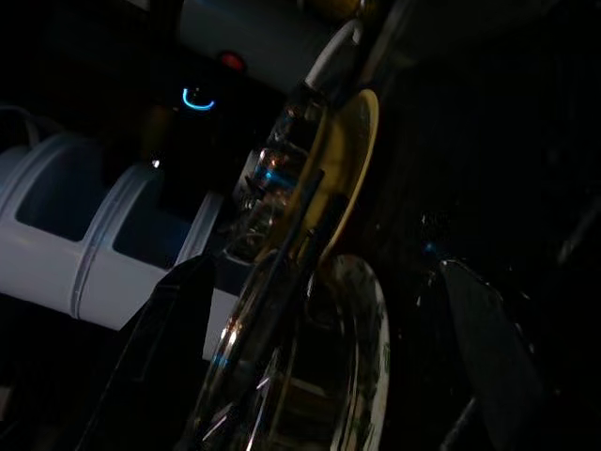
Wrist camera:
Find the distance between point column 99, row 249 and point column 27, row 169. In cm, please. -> 12.1 centimeters
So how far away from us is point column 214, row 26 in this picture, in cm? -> 53.5 centimeters
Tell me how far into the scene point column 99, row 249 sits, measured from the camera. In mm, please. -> 445 millimeters
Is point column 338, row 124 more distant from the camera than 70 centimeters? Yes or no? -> No
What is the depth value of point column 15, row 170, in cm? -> 43.4 centimeters
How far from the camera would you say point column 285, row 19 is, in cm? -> 55.7 centimeters
